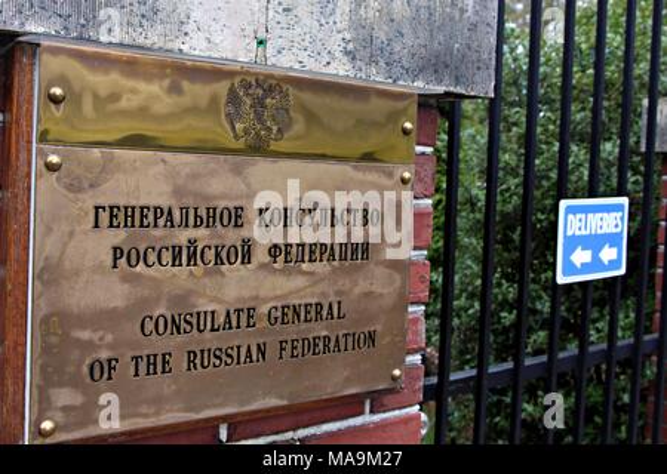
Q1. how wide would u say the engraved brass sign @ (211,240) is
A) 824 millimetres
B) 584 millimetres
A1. B

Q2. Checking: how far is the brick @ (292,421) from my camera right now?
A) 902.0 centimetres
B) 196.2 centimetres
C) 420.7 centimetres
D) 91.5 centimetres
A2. B

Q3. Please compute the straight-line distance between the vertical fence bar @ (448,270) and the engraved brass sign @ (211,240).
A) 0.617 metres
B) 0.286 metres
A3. A

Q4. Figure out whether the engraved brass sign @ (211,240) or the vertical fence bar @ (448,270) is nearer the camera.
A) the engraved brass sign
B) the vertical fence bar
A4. A

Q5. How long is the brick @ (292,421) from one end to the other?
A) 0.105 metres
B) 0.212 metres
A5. B

